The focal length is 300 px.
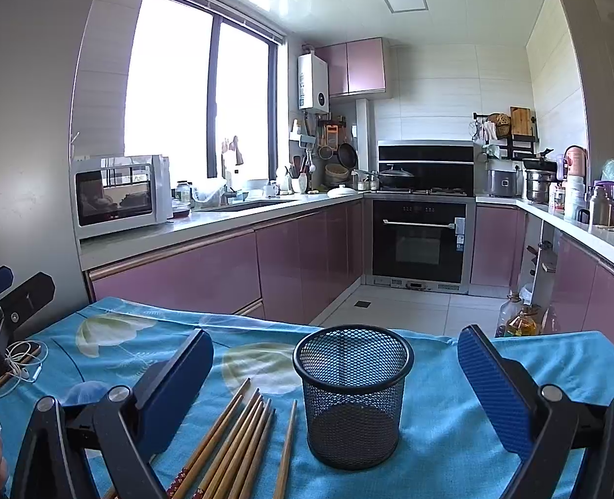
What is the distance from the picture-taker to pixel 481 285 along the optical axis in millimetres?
2106

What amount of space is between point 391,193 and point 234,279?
5.246ft

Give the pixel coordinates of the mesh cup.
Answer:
[353, 394]

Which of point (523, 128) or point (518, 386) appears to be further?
point (523, 128)

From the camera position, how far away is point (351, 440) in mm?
193

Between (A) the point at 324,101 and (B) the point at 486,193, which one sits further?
(A) the point at 324,101

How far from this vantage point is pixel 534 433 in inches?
2.00

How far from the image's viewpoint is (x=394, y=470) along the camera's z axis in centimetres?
18.9

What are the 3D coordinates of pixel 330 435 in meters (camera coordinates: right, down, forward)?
(0.015, 0.142, 0.198)

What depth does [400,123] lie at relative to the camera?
8.686 feet

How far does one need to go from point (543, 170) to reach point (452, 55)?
156.3cm

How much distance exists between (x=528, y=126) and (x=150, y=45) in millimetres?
2986

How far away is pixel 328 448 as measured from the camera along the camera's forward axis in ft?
0.667

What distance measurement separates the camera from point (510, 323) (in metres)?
1.249

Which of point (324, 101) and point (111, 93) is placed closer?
point (111, 93)

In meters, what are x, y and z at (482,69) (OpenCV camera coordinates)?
(1.607, -1.707, 2.101)

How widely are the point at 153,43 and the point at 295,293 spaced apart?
1.671 m

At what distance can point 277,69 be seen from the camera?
2.311m
